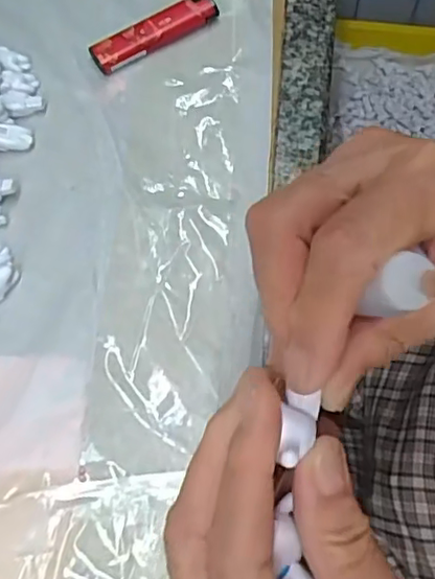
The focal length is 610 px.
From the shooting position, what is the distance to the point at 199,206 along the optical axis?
0.984 feet

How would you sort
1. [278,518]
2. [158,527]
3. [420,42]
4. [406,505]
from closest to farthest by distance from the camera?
[278,518] < [158,527] < [406,505] < [420,42]

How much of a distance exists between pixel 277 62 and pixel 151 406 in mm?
194

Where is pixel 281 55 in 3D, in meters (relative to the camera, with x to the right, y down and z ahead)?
(0.036, -0.134, 0.329)

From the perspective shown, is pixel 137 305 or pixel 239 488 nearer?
pixel 239 488

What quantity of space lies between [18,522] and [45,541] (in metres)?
0.01

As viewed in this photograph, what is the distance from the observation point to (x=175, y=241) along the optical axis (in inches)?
11.54

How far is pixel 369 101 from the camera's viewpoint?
115.2 cm

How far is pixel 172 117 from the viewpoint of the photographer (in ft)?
1.05

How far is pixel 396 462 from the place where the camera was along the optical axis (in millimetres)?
337

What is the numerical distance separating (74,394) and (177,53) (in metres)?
0.19

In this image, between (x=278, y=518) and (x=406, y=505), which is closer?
(x=278, y=518)

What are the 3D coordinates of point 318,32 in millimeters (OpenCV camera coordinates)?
(60, -154, 342)

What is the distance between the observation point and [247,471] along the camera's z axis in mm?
174

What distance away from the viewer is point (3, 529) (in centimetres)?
25.9

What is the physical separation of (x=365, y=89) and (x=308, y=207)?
1.11 metres

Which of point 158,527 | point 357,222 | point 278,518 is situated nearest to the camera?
point 357,222

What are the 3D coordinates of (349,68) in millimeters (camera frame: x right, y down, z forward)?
(278, -466, 1204)

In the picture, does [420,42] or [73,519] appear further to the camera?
[420,42]

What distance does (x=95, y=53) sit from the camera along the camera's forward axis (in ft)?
1.07

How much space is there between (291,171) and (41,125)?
13.5 cm

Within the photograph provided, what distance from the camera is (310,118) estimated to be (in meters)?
0.32

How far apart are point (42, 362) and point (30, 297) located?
0.102 feet
